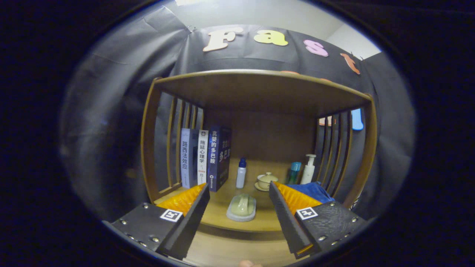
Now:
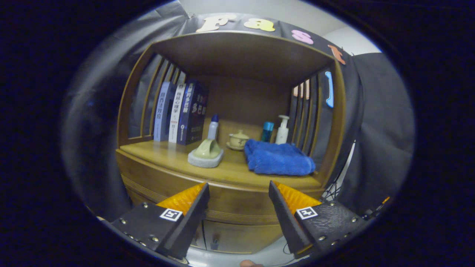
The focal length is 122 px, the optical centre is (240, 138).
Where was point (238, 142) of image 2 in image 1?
[267, 186]
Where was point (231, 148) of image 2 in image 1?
[260, 190]
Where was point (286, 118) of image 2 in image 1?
[313, 156]
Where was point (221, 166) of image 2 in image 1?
[257, 216]
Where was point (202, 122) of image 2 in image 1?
[227, 165]
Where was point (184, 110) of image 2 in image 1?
[212, 161]
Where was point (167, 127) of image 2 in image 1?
[195, 175]
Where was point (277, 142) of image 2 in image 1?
[304, 181]
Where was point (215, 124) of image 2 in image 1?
[243, 169]
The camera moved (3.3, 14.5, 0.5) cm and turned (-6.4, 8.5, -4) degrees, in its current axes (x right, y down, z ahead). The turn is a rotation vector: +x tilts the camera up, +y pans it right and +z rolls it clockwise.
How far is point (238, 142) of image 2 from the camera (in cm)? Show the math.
Same point in image 1: (267, 186)
Lens distortion: too large to triangulate
Depth by eye ≈ 45.1 cm
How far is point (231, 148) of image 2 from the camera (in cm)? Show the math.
Same point in image 1: (260, 190)
Lens distortion: too large to triangulate
Depth by eye ≈ 46.8 cm
